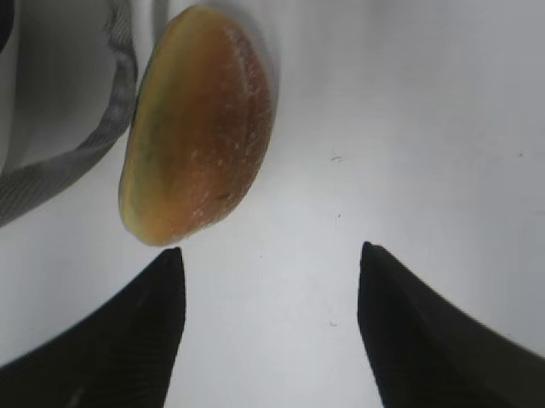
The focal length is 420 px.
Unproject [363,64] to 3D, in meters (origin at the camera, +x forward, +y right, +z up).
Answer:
(0.224, 0.047, 0.067)

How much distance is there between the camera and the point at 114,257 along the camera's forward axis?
0.872ft

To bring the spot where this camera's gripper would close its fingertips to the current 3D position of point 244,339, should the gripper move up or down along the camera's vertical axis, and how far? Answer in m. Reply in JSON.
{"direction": "down", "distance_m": 0.070}

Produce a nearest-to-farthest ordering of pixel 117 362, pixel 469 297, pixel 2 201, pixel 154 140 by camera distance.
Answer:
pixel 117 362 < pixel 2 201 < pixel 154 140 < pixel 469 297

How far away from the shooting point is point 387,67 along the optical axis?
0.223 m

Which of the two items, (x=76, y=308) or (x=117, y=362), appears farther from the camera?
(x=76, y=308)

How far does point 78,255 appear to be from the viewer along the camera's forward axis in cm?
26.8

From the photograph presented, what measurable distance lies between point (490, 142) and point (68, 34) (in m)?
0.241

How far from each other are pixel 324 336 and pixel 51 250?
0.181 m

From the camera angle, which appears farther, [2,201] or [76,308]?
[76,308]

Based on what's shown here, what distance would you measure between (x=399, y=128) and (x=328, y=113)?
4.0cm

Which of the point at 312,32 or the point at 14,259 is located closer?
the point at 312,32

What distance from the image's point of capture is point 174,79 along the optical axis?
18.2cm

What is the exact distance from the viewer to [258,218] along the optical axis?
0.249 meters

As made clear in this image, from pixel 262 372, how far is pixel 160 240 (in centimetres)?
11.7

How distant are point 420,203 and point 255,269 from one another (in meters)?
0.103

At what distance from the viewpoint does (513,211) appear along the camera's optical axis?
229mm

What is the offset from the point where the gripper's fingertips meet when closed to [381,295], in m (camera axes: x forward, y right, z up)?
(-0.023, 0.026, 0.000)

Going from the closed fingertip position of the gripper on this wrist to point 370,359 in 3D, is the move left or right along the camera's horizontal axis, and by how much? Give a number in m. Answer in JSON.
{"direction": "right", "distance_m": 0.026}

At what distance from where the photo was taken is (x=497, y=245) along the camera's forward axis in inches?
9.17

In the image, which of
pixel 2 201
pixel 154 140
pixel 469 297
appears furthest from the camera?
pixel 469 297

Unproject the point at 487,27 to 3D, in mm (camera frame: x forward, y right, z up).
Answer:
(214, 108, 82)

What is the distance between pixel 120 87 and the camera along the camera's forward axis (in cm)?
19.0

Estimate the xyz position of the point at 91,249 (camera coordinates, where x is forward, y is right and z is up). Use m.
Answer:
(0.266, -0.116, -0.039)

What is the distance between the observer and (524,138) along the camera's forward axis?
22.1 cm

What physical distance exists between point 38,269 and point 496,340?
0.279m

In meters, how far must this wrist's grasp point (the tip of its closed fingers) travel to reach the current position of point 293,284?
0.137
